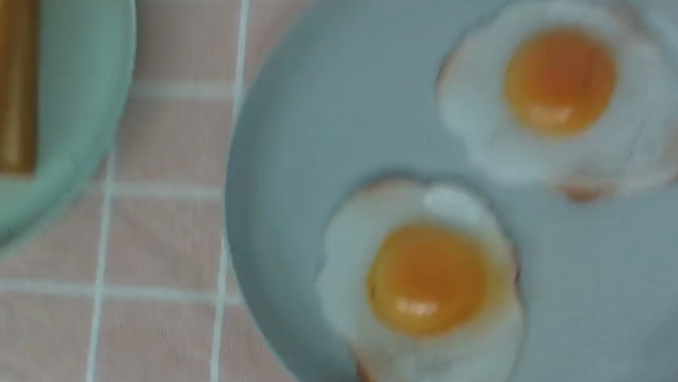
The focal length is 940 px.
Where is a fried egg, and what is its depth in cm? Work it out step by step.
Pixel: (416, 281)
Opposite edges: (349, 348), (512, 250)
Apparent size = √((512 − 349)² + (348 − 250)²) = 190 px
True size ≈ 6.6 cm
Depth = focal length × true size ÷ apparent size = 940 × 6.6 ÷ 190 = 32.7 cm
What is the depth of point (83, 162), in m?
0.36
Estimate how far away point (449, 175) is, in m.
0.34
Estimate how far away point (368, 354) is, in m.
0.33
